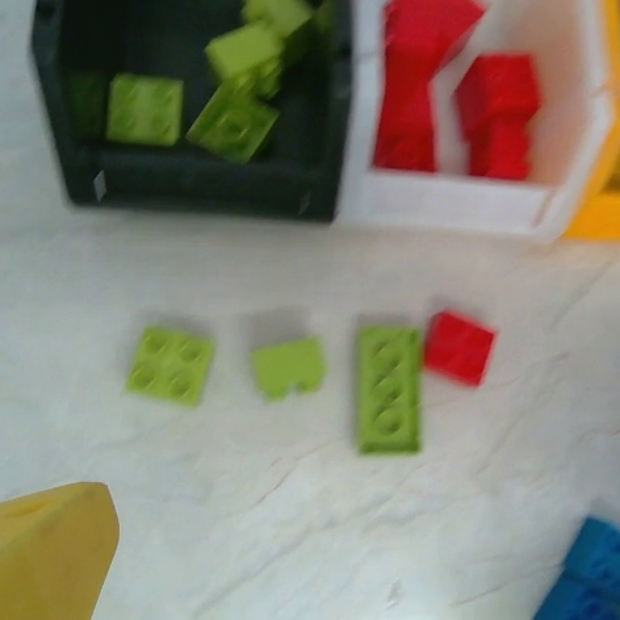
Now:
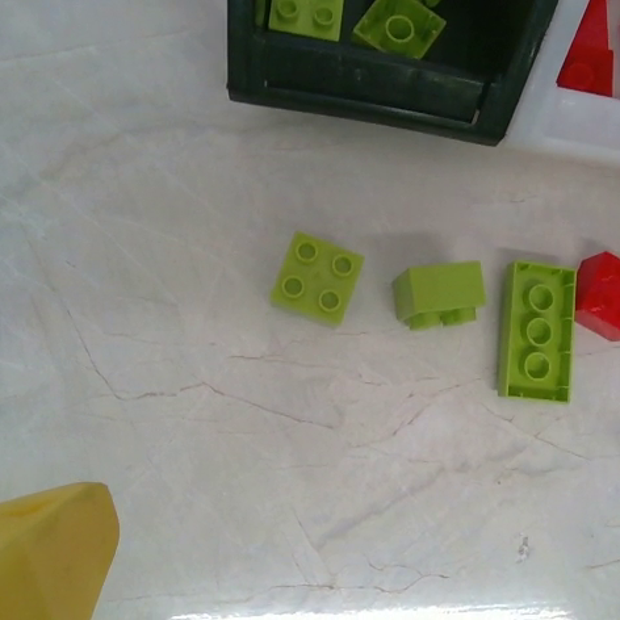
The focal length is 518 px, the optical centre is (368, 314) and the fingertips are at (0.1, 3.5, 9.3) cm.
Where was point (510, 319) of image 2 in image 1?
[361, 382]
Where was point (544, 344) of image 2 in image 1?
[394, 401]
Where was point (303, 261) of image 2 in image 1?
[151, 353]
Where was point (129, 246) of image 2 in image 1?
out of view
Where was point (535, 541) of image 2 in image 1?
[405, 585]
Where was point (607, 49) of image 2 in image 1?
[429, 125]
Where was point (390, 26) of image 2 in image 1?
[225, 125]
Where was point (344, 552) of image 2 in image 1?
[220, 619]
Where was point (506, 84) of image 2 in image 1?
[324, 175]
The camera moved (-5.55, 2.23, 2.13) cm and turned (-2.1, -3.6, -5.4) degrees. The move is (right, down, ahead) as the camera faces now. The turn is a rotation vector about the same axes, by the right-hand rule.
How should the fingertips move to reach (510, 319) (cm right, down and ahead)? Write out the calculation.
Same point in image 1: (361, 382)
Lens distortion: small
Corrected for the turn = (361, 382) rotated by (2.1, 3.6, 5.4) degrees = (388, 363)
Parallax in x = 388 - 510 = -122 px
Pixels from centre = 388 - 368 = 20 px
Depth = (focal length * move right - pixels from centre * move ahead) / parallax = (518 * (-5.55) - 20 * 2.13) / (-122) = (-2874.9 - 42.6) / (-122) = -2917.5 / (-122) = 23.9 cm
Right of the camera = (x - centre x) * depth / focal length = (510 - 368) * 23.9 / 518 = 6.6 cm
Down from the camera = (y - centre y) * depth / focal length = (319 - 314) * 23.9 / 518 = 0.2 cm
From the fingertips = (right, down, depth) - fingertips = (6.6, 0.2, 23.9) - (0.1, 3.5, 9.3) = (6.5, -3.3, 14.6) cm
Between the fingers? no
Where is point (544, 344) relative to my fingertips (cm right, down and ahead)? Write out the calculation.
Same point in image 1: (394, 401)
Lens distortion: small
Corrected for the turn = (394, 401) rotated by (2.1, 3.6, 5.4) degrees = (419, 386)
Parallax in x = 419 - 544 = -125 px
Pixels from centre = 419 - 368 = 51 px
Depth = (focal length * move right - pixels from centre * move ahead) / parallax = (518 * (-5.55) - 51 * 2.13) / (-125) = (-2874.9 - 108.63) / (-125) = -2983.53 / (-125) = 23.9 cm
Right of the camera = (x - centre x) * depth / focal length = (544 - 368) * 23.9 / 518 = 8.1 cm
Down from the camera = (y - centre y) * depth / focal length = (344 - 314) * 23.9 / 518 = 1.4 cm
From the fingertips = (right, down, depth) - fingertips = (8.1, 1.4, 23.9) - (0.1, 3.5, 9.3) = (8.0, -2.1, 14.6) cm
Between the fingers? no
